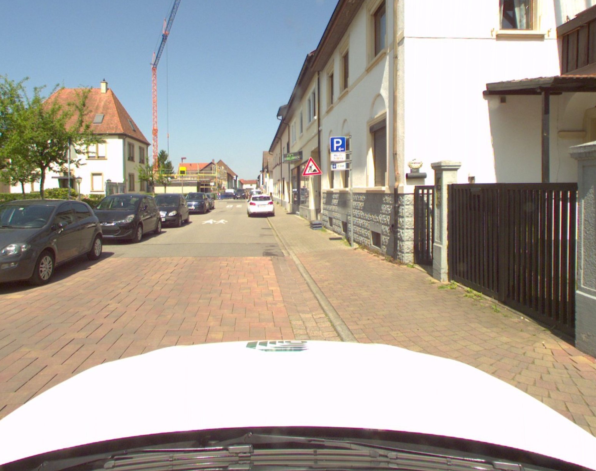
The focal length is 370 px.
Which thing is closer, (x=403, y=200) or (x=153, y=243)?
(x=403, y=200)

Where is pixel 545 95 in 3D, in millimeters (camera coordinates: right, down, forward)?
(4007, -2264, 6205)

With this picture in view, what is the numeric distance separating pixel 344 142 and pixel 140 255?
20.5 ft

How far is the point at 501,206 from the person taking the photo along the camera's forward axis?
16.1 ft

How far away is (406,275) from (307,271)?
6.34ft

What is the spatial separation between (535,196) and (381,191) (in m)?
4.45

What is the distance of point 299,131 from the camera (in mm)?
23068

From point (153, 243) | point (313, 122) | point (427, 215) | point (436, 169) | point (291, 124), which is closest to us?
point (436, 169)

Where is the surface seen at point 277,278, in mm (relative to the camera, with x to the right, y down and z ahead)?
(-423, 810, 7357)

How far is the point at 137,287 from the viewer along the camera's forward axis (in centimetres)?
623

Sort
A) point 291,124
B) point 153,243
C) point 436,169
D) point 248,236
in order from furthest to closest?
point 291,124 > point 248,236 > point 153,243 > point 436,169

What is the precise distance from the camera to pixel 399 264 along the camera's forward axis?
7705 mm

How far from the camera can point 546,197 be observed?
4.18m

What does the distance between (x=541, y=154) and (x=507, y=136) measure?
80cm

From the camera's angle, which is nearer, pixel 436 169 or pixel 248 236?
pixel 436 169

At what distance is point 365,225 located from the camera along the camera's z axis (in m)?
10.1

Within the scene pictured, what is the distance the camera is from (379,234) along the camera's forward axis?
9.48 meters

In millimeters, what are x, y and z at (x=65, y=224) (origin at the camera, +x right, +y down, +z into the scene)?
(-4612, -210, 7112)

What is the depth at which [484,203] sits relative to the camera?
5.24 metres

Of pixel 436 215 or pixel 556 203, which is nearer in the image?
pixel 556 203

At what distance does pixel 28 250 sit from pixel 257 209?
18.5 m

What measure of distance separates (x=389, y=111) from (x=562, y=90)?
9.79 feet

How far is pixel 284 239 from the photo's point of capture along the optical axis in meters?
13.0
